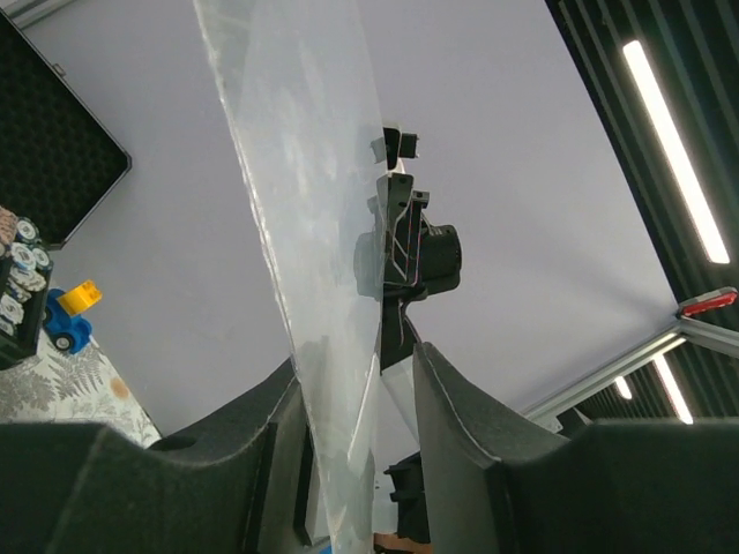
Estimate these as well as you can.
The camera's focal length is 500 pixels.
Q1. What's the distance to point (117, 143) from the camera position in cm?
A1. 80.7

Q2. So is point (403, 224) further from the camera than 26 cm, would you say? True or false?
A2. True.

Q3. Quick one: depth of point (569, 296) in cm?
A3. 93.8

Q4. In terms of depth, which comes first from the camera: point (255, 523) or point (122, 181)?
A4. point (255, 523)

Q5. Determine whether point (567, 306) is located at a distance greater than 200 cm from the camera. True or false?
A5. False.

Q6. Taking depth into account, what's the distance between point (567, 306) and point (122, 181) in cm?
A6. 83.2

Q7. Can you tell how far point (109, 194) is from the camera in cm?
A7. 84.8

